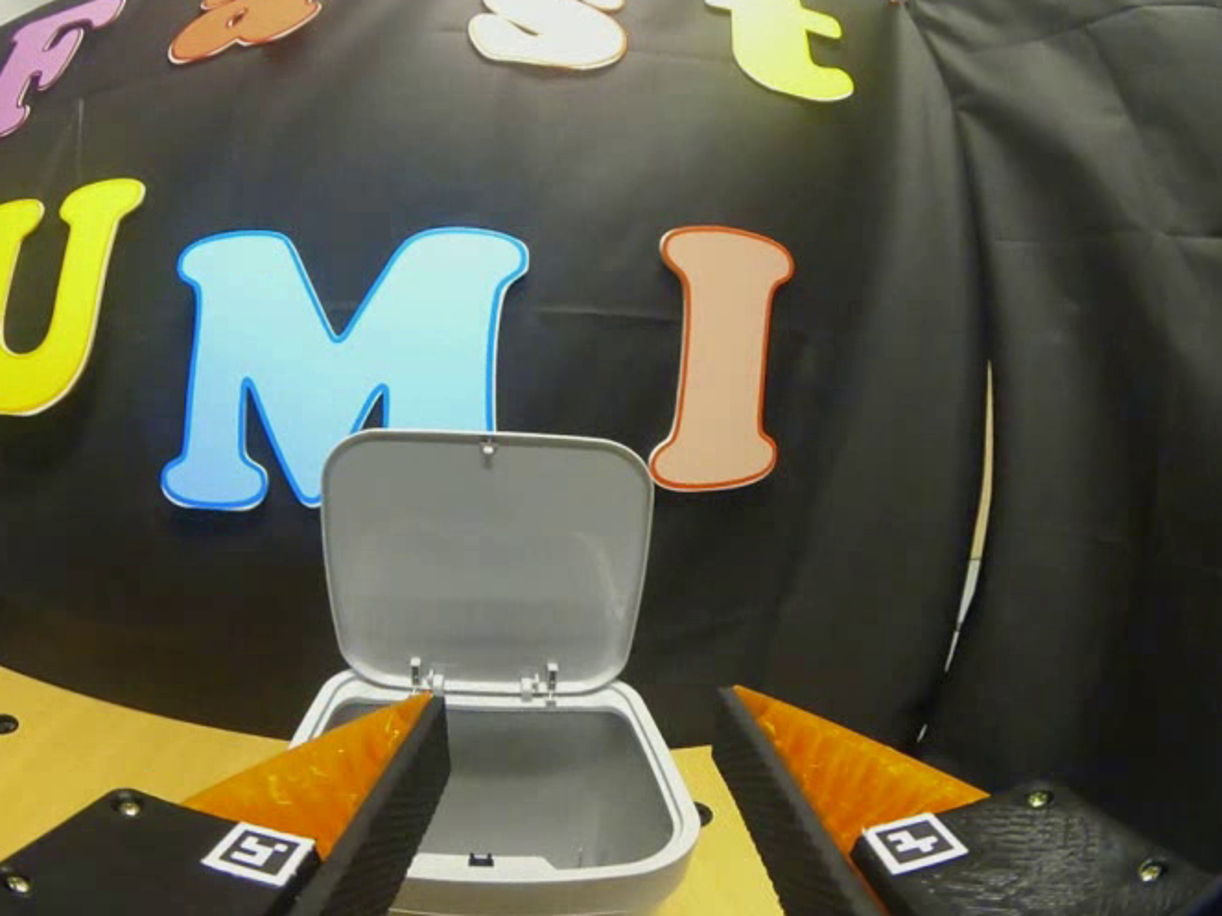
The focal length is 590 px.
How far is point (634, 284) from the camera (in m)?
0.55
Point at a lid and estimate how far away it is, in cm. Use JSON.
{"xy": [481, 522], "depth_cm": 32.7}
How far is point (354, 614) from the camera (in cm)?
34.0
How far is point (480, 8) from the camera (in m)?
0.51
